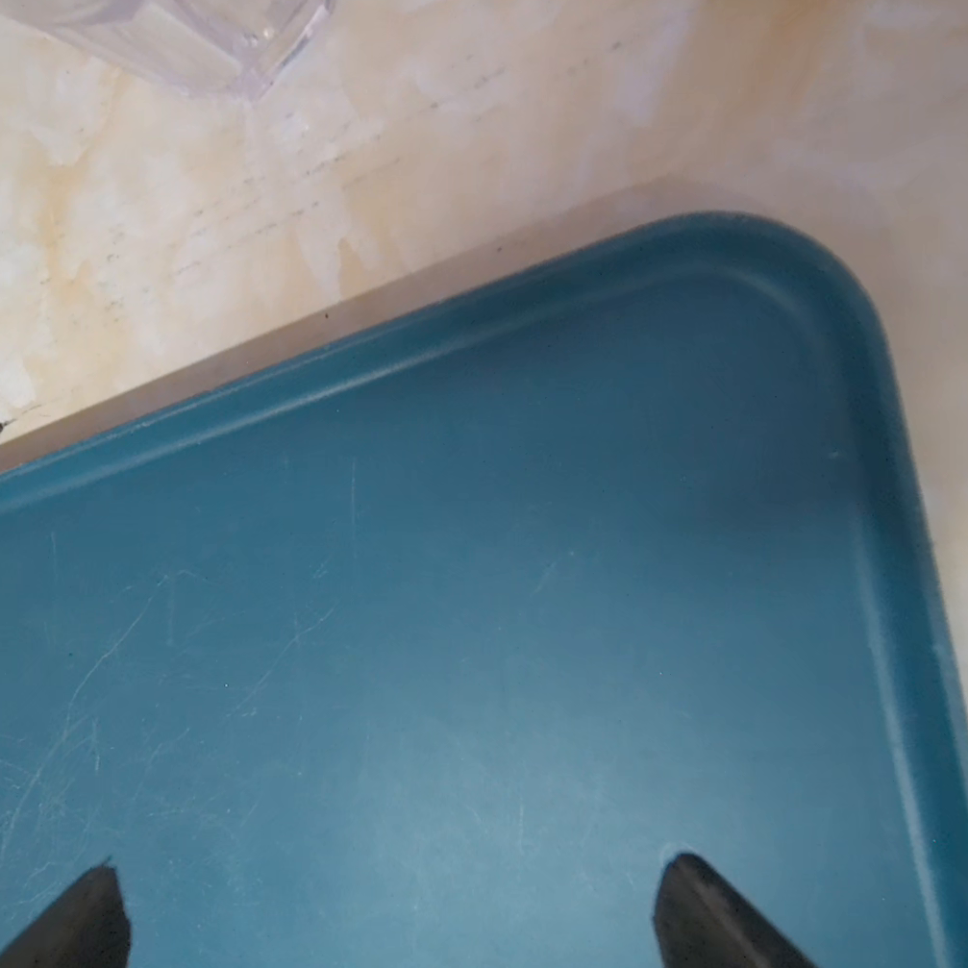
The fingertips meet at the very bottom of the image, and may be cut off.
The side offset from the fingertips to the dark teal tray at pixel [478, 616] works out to 2.1 cm right.
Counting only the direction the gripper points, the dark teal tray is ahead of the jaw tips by 8.0 cm.
